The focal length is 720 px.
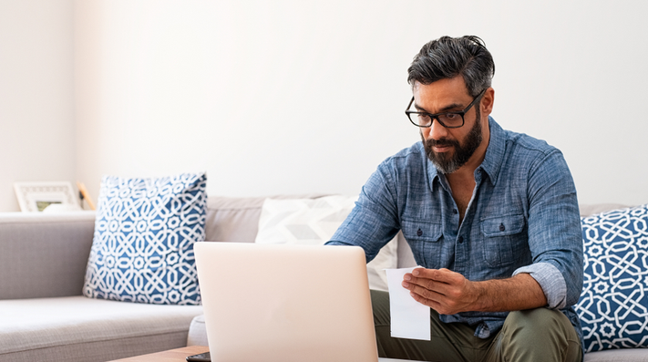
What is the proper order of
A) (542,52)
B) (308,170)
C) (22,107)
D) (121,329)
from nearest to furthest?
(121,329) → (542,52) → (308,170) → (22,107)

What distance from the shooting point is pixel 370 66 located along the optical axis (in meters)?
2.77

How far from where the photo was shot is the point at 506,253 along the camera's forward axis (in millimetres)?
1615

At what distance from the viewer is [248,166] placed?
310cm

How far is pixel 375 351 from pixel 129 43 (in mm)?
2720

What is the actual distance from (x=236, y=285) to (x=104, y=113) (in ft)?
8.54

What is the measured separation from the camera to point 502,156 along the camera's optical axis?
1.65m

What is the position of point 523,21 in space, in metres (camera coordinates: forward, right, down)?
(2.43, 0.67, -0.54)

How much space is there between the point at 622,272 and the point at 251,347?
1058mm

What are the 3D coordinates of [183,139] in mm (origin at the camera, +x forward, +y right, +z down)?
(3294, -640, -187)

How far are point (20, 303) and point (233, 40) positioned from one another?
141 centimetres

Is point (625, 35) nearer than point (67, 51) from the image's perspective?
Yes

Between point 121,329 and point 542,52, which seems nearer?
point 121,329

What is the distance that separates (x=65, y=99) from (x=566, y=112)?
2.48 meters

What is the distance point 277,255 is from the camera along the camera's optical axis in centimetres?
116

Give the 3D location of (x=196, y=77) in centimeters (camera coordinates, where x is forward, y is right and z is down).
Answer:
(326, -58, -47)

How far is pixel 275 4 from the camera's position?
9.93ft

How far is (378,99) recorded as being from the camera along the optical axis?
2748mm

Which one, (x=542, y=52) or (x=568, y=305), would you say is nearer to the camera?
(x=568, y=305)

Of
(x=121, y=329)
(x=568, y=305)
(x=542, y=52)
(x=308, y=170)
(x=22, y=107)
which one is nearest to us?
(x=568, y=305)

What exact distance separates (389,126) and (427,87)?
112 centimetres

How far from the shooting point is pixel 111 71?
3.55 meters

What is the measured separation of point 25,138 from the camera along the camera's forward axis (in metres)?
3.48
